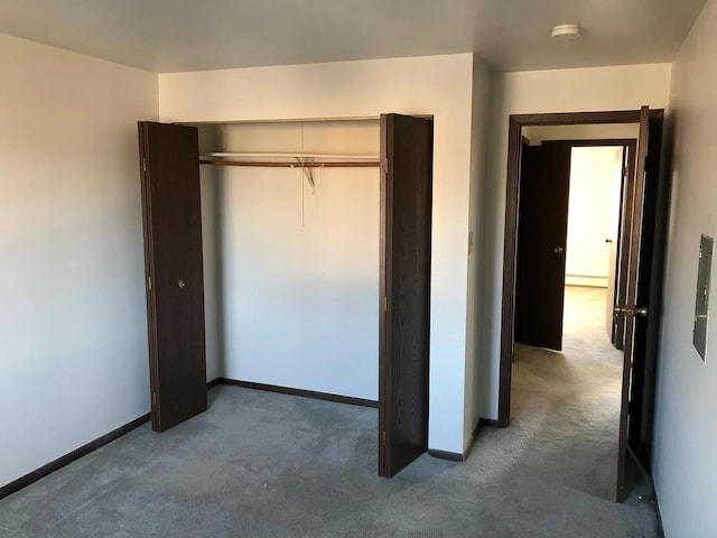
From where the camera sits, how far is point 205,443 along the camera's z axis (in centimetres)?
360

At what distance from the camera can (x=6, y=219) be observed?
9.53 feet

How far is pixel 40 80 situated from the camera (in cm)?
303

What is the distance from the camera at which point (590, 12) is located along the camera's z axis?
93.0 inches

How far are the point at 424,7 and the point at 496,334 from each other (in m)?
2.19

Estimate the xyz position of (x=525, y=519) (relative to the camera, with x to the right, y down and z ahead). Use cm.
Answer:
(80, 120, 282)

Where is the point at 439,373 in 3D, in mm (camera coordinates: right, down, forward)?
(468, 604, 3396)

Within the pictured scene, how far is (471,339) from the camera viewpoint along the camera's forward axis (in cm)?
348

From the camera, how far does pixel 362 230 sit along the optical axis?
13.4 ft

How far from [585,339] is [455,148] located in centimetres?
379

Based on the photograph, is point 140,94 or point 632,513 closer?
point 632,513

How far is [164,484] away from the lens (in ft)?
10.2

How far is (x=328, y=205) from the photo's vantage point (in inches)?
164

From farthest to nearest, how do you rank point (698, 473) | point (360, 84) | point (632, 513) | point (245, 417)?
point (245, 417), point (360, 84), point (632, 513), point (698, 473)

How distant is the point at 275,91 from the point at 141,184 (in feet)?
3.19

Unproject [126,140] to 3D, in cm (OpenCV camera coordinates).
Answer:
(-142, -78, 360)

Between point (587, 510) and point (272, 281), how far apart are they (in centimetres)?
257

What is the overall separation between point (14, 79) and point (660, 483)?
371 centimetres

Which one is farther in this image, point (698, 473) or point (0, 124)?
point (0, 124)

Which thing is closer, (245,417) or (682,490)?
(682,490)

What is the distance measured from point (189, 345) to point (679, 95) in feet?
10.5

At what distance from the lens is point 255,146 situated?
4.31 metres

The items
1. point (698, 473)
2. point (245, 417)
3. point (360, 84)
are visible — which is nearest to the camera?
point (698, 473)
